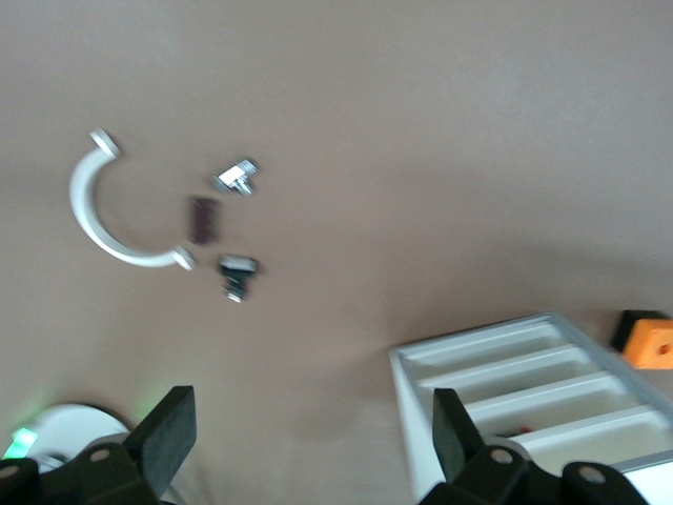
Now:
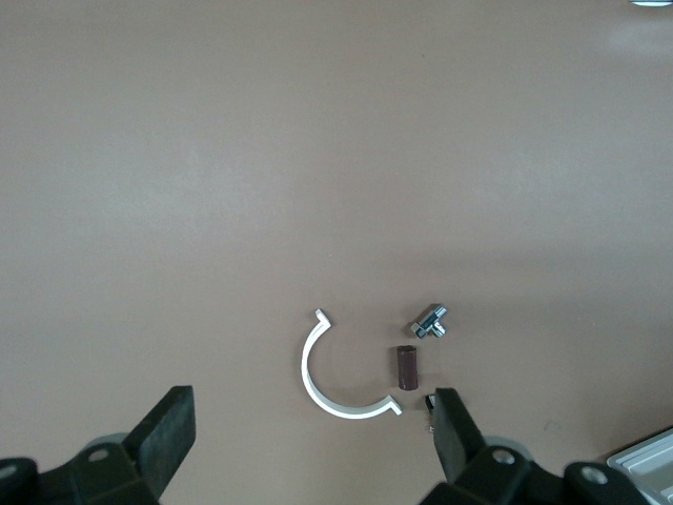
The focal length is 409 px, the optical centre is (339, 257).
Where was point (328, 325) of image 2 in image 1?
[115, 154]
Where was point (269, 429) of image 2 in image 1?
[40, 257]
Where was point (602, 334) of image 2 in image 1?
[422, 231]
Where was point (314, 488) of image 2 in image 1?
[92, 326]
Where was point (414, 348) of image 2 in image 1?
[215, 203]
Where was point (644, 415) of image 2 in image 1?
[441, 316]
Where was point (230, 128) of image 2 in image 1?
out of view
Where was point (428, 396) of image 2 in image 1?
[224, 256]
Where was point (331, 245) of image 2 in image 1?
[124, 54]
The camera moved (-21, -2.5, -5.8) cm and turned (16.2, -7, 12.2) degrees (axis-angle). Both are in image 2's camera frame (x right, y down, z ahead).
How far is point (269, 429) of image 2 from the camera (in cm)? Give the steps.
Same point in image 1: (40, 257)
Lens distortion: small
With the camera's turn undone = (40, 257) rotated by (-16.2, 7, -12.2) degrees = (114, 429)
Disparity in x = 114 - 269 = -155 px
Pixels from centre = 114 - 339 = -225 px
Depth = (focal length * move right - pixels from centre * move ahead) / disparity = (409 * (-21) - (-225) * (-5.8)) / (-155) = (-8589 - 1305) / (-155) = -9894 / (-155) = 63.8 cm
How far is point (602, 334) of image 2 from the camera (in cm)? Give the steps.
Same point in image 1: (422, 231)
Lens distortion: small
With the camera's turn undone = (422, 231) rotated by (-16.2, 7, -12.2) degrees = (482, 325)
Disparity in x = 482 - 602 = -120 px
Pixels from centre = 482 - 339 = 143 px
Depth = (focal length * move right - pixels from centre * move ahead) / disparity = (409 * (-21) - 143 * (-5.8)) / (-120) = (-8589 - (-829.4)) / (-120) = -7759.6 / (-120) = 64.7 cm
